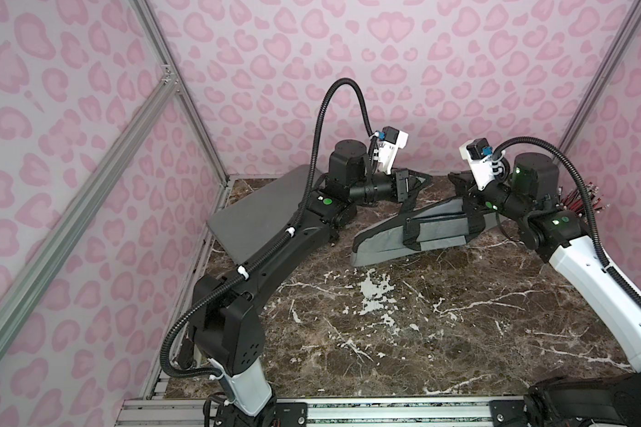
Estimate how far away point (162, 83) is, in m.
0.913
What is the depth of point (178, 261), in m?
1.011
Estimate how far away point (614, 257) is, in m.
0.969
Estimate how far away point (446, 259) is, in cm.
101.6
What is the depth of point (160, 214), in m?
0.937
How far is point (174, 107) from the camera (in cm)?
98.8
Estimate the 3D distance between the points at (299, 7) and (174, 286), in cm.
83.8
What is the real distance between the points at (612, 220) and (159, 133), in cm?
128.6
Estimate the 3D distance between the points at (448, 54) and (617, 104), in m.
0.489
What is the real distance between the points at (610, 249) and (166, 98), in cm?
129.0
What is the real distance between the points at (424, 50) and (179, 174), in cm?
79.7
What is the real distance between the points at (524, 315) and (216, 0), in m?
1.115
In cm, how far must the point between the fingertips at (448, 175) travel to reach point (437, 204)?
7.0
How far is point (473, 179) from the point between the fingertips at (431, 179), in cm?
9.6
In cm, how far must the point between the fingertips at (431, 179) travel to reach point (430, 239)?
14.8
